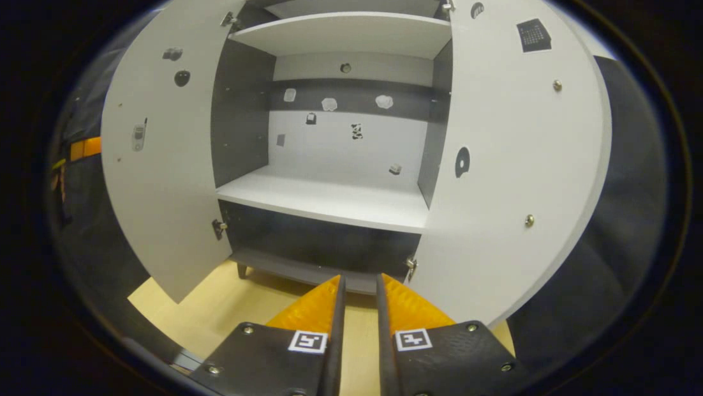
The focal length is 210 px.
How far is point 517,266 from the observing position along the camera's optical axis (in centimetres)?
9.2

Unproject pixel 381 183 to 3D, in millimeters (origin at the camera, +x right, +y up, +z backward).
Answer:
(79, 43, -536)

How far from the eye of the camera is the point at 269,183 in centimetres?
45.9

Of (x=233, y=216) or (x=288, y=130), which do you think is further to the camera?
(x=288, y=130)

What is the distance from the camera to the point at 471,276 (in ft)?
0.50

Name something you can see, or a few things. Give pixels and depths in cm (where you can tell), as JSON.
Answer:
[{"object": "pale shoe cabinet", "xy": [332, 198], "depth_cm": 43.7}, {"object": "wooden floor", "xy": [205, 316]}]

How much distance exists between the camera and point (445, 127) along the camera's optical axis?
314 mm

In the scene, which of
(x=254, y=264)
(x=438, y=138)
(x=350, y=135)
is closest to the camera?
(x=438, y=138)

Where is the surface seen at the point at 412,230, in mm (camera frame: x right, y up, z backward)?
(110, -68, -354)

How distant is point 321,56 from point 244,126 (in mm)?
304

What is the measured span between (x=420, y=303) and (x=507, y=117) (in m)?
0.17

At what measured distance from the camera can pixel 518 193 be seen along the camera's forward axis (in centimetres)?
10.5

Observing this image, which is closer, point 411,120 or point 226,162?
point 226,162

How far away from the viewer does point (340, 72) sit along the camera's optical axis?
44.8cm

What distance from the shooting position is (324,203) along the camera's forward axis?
414 millimetres

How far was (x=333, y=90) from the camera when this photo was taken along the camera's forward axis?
1.538 ft

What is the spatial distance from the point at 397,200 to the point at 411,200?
34 millimetres

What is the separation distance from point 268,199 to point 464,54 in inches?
17.74
